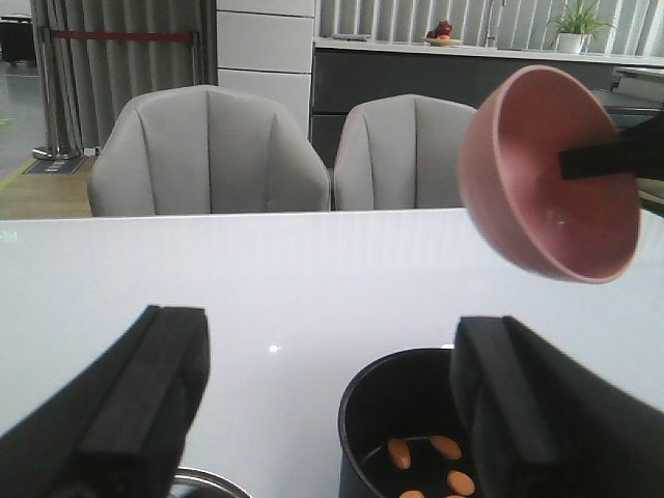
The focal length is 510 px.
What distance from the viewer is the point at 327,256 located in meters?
0.76

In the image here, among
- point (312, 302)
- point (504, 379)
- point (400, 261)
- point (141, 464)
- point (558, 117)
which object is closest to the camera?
point (141, 464)

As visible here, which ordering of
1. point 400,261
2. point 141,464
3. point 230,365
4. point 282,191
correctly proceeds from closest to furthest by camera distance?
point 141,464 → point 230,365 → point 400,261 → point 282,191

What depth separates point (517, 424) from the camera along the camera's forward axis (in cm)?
8.1

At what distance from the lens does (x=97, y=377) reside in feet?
0.26

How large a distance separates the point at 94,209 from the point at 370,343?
0.67 meters

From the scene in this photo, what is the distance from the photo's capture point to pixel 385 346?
0.56 meters

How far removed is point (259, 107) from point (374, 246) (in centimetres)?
51.1

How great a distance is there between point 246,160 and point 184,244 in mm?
407

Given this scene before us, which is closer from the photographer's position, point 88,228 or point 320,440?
point 320,440

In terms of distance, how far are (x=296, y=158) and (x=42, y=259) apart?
55.9 cm

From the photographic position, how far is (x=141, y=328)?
0.304ft

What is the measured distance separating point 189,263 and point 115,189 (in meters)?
0.37

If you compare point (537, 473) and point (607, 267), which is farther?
point (607, 267)

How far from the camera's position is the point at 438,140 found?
4.124 feet

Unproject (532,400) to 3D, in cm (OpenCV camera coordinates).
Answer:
(3.3, 2.9, 8.5)

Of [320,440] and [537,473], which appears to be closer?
[537,473]

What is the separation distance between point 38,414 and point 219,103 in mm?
1131

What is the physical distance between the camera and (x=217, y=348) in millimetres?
539

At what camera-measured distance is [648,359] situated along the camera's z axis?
57.2 centimetres

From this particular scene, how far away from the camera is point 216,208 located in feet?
3.82

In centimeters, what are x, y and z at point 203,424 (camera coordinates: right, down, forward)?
(-11.1, 17.1, 43.9)

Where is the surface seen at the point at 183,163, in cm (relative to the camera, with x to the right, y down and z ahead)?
(-32.5, -13.6, 110.8)
